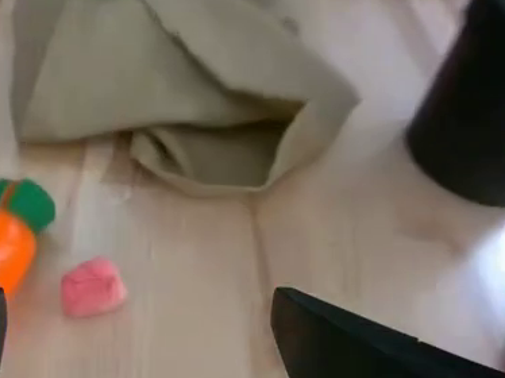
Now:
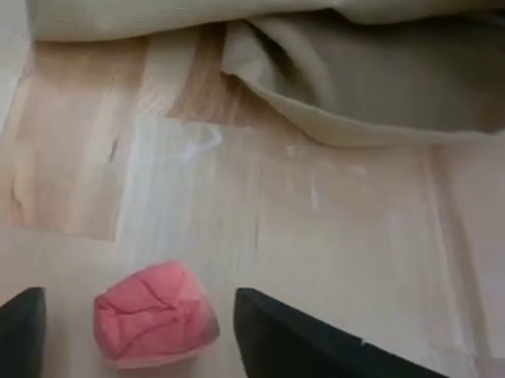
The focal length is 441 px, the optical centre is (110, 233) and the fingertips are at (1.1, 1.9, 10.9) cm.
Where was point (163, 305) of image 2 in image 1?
[97, 277]
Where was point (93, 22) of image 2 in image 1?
[55, 131]
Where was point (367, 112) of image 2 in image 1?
[207, 178]
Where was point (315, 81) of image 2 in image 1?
[180, 162]
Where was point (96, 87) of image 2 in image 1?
[58, 168]
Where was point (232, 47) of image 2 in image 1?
[136, 144]
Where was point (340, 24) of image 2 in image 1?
[192, 129]
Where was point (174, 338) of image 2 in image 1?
[102, 293]
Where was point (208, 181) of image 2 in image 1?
[124, 219]
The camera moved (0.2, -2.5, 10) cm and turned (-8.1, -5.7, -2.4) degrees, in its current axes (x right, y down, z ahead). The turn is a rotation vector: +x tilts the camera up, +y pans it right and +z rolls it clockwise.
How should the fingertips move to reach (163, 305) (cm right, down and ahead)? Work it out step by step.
Same point in image 1: (97, 277)
Lens distortion: small
With the camera's turn undone = (97, 277) rotated by (8.1, 5.7, 2.4) degrees = (140, 215)
Parallax in y = 215 − 305 = -90 px
Pixels from centre = 215 − 233 = -18 px
Depth = (focal length × move down − pixels from centre × move ahead) / parallax = (441 × (-2.5) − (-18) × 10) / (-90) = (-1102.5 − (-180)) / (-90) = -922.5 / (-90) = 10.2 cm
Right of the camera = (x − centre x) × depth / focal length = (163 − 110) × 10.2 / 441 = 1.2 cm
Down from the camera = (y − centre y) × depth / focal length = (305 − 233) × 10.2 / 441 = 1.7 cm
Offset = (right, down, depth) − fingertips = (1.2, 1.7, 10.2) − (1.1, 1.9, 10.9) = (0.1, -0.2, -0.7) cm
If I closed now, would that point be between the fingertips? yes
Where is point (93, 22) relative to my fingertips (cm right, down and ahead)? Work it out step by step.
Same point in image 1: (55, 131)
Lens distortion: small
With the camera's turn undone = (55, 131) rotated by (8.1, 5.7, 2.4) degrees = (104, 62)
Parallax in y = 62 − 22 = 40 px
Pixels from centre = 62 − 233 = -171 px
Depth = (focal length × move down − pixels from centre × move ahead) / parallax = (441 × (-2.5) − (-171) × 10) / 40 = (-1102.5 − (-1710)) / 40 = 607.5 / 40 = 15.2 cm
Right of the camera = (x − centre x) × depth / focal length = (93 − 110) × 15.2 / 441 = -0.6 cm
Down from the camera = (y − centre y) × depth / focal length = (22 − 233) × 15.2 / 441 = -7.3 cm
Offset = (right, down, depth) − fingertips = (-0.6, -7.3, 15.2) − (1.1, 1.9, 10.9) = (-1.7, -9.2, 4.3) cm
If I closed now, would that point be between the fingertips? no
